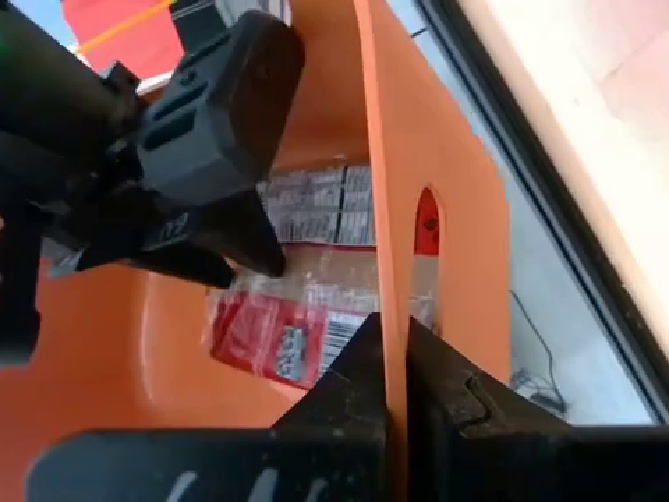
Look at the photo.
How far off is point <109, 113> from whoever took this picture, in mm? Return JSON.
Answer:
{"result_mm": 151}
Compare point <82, 181> with point <268, 102>: which one is closer to the camera? Return JSON.
Answer:
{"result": "point <268, 102>"}
Do you think point <31, 280> or point <541, 166> is closer to the camera? Return JSON.
Answer:
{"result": "point <31, 280>"}
How far away from the viewer does point <385, 216> sit, in mm? Return JSON.
Answer:
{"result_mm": 79}
What's the range from the camera to point <648, 127>, in mm? Return JSON.
Answer:
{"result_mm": 213}
How distant is point <31, 280> from point <82, 181>, in mm? Return JSON.
Answer:
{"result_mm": 34}
I'm wondering how far point <268, 102> is from point <109, 113>. In mm, please. Return JSON.
Answer:
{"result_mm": 63}
